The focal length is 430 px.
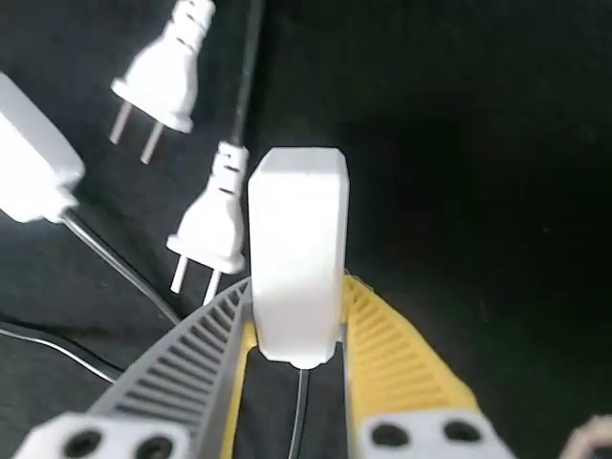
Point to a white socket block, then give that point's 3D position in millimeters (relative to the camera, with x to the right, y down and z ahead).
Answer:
(296, 253), at (0, 7, 101)

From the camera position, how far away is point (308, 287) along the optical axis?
10.5cm

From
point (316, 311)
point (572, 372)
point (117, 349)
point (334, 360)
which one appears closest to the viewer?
point (316, 311)

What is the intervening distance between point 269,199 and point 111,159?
0.093m

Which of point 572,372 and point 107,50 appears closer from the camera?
point 572,372

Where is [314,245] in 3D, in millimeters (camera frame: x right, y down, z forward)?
(4, 5, 100)

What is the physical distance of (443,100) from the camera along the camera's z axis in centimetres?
12.6

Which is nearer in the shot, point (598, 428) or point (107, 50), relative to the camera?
point (598, 428)

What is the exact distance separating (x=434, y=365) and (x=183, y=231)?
0.307ft

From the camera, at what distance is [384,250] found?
138mm

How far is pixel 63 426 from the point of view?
0.075 metres

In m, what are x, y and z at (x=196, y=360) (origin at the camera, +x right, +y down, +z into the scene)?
(-0.021, 0.030, 0.094)

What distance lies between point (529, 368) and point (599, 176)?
5.9 cm

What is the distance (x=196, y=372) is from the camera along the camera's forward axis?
0.300 feet

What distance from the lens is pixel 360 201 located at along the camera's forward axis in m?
0.137

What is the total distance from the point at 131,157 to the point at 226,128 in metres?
0.040

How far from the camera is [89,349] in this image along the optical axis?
0.605ft

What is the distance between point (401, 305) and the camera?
139 millimetres
